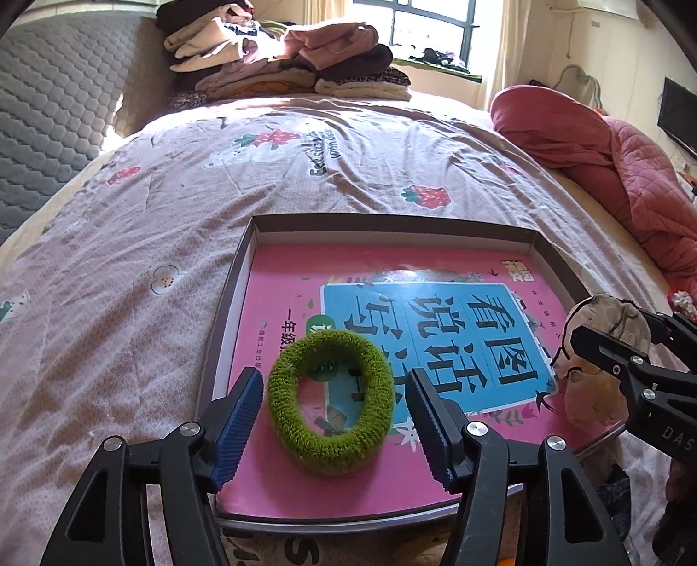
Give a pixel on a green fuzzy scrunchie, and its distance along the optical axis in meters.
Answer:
[337, 453], 0.111 meters

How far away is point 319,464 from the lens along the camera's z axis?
0.364ft

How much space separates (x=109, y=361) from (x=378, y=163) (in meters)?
0.403

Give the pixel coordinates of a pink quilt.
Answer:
[617, 166]

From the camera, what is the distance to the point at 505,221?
1.070 feet

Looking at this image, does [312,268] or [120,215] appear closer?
[312,268]

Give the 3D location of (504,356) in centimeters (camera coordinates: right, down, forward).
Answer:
(11.4, 5.1, 17.9)

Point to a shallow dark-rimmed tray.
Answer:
[386,220]

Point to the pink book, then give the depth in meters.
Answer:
(287,305), 0.199 meters

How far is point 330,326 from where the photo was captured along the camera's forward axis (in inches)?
7.43

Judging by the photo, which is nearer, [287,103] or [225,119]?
[225,119]

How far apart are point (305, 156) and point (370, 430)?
38.3cm

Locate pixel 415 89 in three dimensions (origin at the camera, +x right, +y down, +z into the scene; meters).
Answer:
(0.654, -1.838, 2.194)

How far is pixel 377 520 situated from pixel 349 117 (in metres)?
0.679

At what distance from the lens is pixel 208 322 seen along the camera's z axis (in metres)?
0.182

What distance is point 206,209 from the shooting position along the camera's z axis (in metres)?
0.281

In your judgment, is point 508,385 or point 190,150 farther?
point 190,150

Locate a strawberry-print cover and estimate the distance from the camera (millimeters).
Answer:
[342, 157], 395 millimeters

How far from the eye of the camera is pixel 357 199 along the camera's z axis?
0.321m

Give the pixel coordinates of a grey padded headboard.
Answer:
(32, 120)

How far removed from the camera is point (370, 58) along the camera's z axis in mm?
827

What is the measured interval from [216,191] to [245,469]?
0.304 metres

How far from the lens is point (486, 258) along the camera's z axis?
0.854ft
